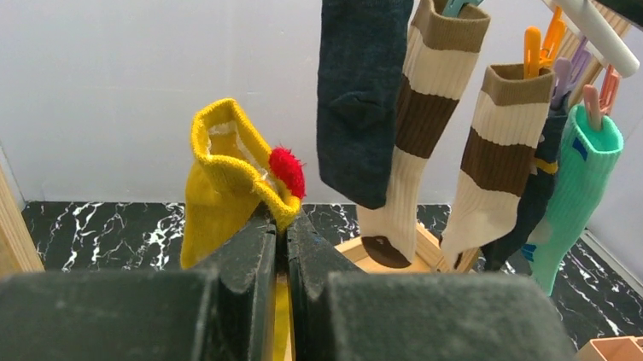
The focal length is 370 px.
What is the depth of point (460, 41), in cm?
27.8
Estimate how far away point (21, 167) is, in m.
0.645
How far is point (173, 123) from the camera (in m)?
0.637
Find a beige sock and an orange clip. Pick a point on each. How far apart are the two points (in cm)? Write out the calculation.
Beige sock: at (513, 98), depth ≈ 33.3 cm
Orange clip: at (611, 81), depth ≈ 36.2 cm
Difference across the image ≈ 11.8 cm
Depth difference = 36.2 - 33.3 = 2.9 cm
Total distance = √(difference across the image² + depth difference²) = √(11.8² + 2.9²) = 12.2 cm
